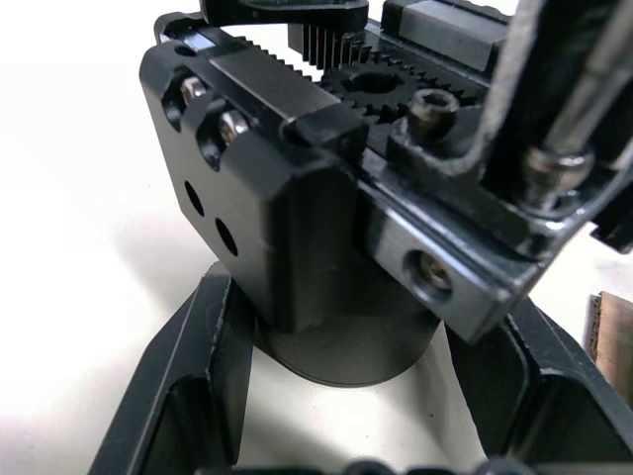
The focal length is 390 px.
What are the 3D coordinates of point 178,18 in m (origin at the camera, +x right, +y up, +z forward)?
(-0.025, 0.040, 0.071)

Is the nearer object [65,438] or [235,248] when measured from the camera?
[235,248]

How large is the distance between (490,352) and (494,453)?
0.059 feet

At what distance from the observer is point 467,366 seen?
0.253 feet

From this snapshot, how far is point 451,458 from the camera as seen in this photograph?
0.269 ft

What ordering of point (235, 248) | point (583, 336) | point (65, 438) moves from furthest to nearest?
1. point (583, 336)
2. point (65, 438)
3. point (235, 248)

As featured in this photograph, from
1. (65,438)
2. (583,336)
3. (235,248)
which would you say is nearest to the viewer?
(235,248)

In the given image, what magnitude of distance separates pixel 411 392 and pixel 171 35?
0.298 feet

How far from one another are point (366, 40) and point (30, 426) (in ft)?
0.34

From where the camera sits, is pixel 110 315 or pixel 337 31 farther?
pixel 110 315

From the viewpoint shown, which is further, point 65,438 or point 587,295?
point 587,295

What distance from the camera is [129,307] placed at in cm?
10.0

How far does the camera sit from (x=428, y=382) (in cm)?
9.2

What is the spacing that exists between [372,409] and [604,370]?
0.188 feet

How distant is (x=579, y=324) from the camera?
107 mm

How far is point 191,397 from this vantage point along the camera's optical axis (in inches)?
2.30

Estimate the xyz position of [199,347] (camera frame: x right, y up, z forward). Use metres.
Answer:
(-0.018, -0.018, 0.061)

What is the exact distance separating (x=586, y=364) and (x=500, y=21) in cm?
5.8

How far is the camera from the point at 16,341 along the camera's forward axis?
9.4cm

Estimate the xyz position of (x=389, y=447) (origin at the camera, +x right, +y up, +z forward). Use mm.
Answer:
(16, -46, 83)

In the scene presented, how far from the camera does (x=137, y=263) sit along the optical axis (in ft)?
0.36

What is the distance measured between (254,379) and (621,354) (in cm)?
9.1

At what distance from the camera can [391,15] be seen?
72 mm
